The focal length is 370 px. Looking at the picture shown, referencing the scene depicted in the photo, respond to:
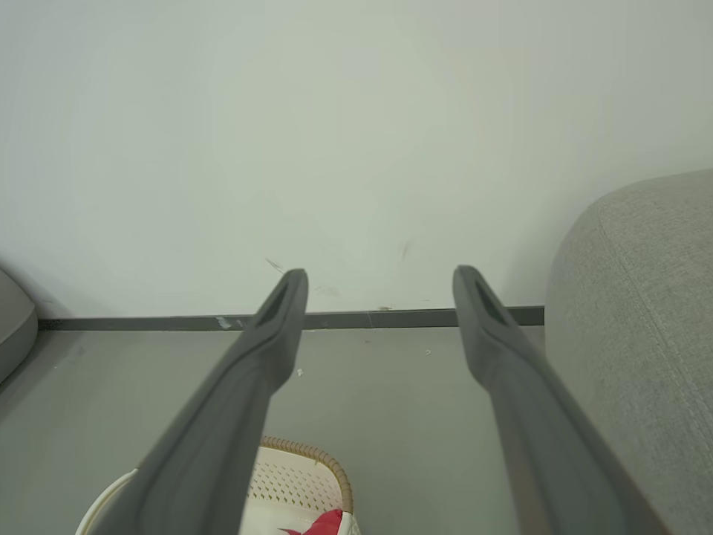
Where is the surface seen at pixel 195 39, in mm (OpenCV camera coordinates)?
(-203, -289, 459)

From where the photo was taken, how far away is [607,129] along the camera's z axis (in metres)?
0.42

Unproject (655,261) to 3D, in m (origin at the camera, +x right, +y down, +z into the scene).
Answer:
(0.222, -0.005, 0.265)

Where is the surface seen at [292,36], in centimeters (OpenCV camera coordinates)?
(-7.5, -27.4, 43.3)

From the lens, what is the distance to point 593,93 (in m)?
0.40

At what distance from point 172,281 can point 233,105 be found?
1.438ft

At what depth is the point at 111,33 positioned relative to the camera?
47.5 cm

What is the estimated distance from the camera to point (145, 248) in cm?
73.4

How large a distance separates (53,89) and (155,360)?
556 millimetres

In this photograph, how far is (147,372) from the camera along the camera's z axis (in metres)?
0.80

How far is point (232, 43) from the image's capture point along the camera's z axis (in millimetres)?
452

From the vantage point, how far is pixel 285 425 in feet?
2.02

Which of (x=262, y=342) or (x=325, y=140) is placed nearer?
(x=262, y=342)

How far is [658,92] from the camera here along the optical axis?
0.38 meters

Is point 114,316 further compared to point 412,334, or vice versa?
point 114,316

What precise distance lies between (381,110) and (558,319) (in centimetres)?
32.2

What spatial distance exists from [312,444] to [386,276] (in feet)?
0.98

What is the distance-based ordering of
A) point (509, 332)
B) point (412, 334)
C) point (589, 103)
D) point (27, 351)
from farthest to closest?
point (27, 351)
point (412, 334)
point (589, 103)
point (509, 332)

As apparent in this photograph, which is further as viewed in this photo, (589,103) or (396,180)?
(396,180)

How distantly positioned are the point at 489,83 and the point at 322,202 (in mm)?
282

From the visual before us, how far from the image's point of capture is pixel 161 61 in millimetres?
486

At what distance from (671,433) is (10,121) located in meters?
0.93

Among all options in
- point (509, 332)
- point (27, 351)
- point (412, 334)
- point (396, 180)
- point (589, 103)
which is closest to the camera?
point (509, 332)
